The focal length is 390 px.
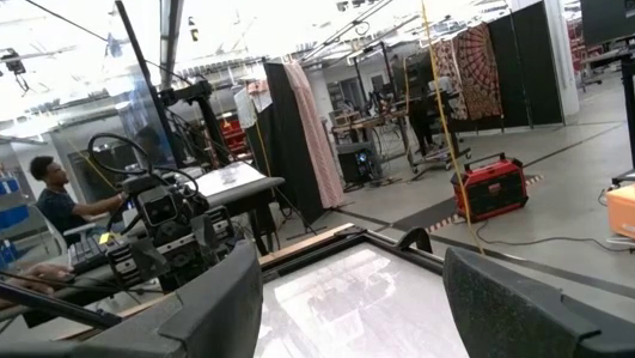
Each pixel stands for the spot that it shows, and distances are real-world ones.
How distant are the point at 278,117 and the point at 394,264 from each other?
3075 mm

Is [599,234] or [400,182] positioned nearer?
[599,234]

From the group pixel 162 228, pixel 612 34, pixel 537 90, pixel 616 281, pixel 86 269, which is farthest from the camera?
pixel 537 90

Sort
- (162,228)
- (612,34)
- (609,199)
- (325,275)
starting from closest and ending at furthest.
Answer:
(162,228), (325,275), (609,199), (612,34)

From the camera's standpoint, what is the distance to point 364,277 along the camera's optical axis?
66.4 cm

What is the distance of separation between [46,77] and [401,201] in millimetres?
4036

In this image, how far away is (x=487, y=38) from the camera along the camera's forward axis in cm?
507.5

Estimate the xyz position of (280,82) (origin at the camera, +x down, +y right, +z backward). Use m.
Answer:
(-0.912, -0.348, -3.692)

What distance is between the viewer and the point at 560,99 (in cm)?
472.0

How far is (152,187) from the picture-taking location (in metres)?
0.629

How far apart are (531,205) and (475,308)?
10.451 ft

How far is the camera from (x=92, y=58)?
14.090ft

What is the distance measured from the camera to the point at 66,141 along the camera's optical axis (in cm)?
429.1

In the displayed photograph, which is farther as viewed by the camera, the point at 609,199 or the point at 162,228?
the point at 609,199

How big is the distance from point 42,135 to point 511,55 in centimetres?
569.4

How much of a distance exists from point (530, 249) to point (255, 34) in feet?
12.804

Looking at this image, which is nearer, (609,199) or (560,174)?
(609,199)

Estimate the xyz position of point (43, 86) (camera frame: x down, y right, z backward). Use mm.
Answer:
(-1002, -2985, -4239)

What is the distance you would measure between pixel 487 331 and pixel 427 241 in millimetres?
673

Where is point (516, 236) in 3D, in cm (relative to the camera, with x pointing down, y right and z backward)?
(37.2, 128.7, -246.4)

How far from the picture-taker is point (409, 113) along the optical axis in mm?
4537

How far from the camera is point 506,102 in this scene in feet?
17.051

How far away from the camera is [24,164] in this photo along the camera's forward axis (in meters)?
4.234
